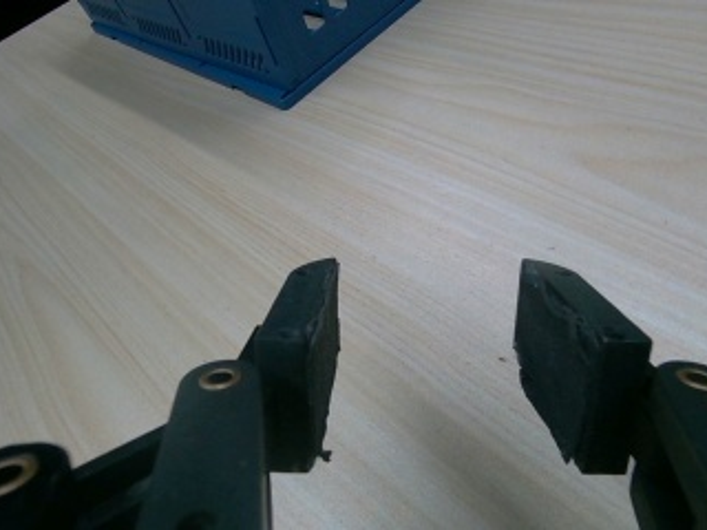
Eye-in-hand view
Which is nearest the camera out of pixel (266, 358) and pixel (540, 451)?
Pixel (266, 358)

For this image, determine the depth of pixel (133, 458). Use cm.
Around 6.5 centimetres

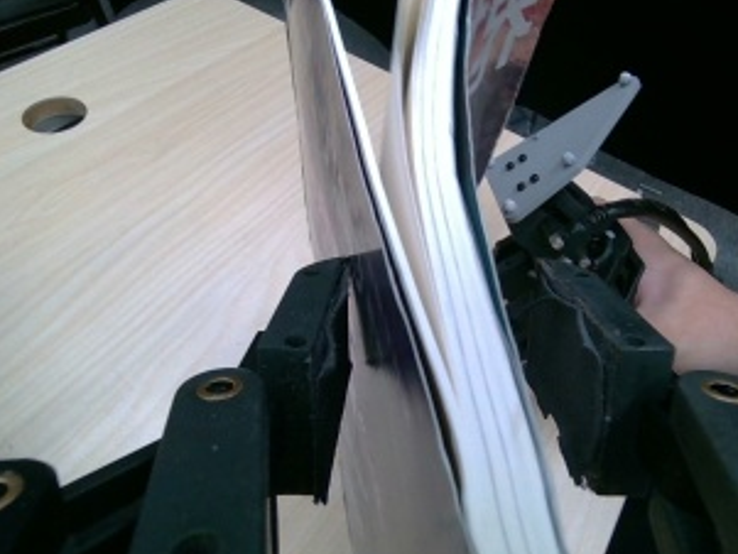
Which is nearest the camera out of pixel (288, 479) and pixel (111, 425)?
Pixel (288, 479)

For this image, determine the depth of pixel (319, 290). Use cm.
Around 9.3 centimetres

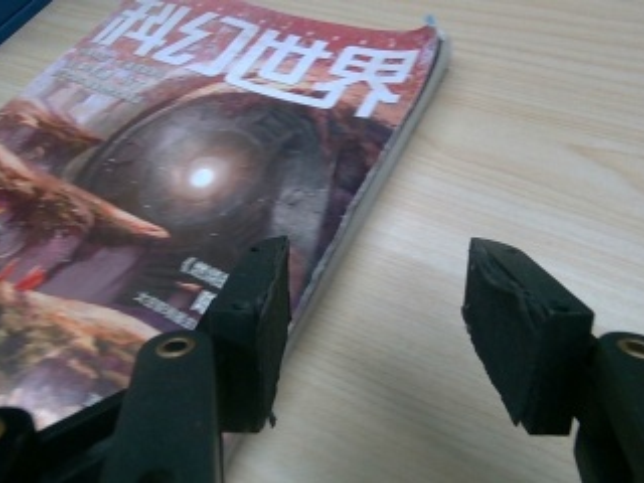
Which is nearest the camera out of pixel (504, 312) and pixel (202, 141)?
Pixel (504, 312)

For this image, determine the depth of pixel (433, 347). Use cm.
Around 13.7 centimetres

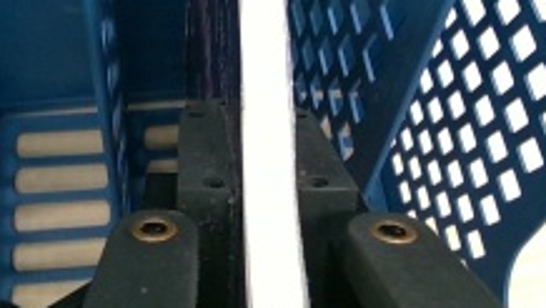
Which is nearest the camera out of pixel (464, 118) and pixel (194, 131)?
Pixel (194, 131)

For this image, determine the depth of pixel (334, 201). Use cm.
Around 8.4 centimetres

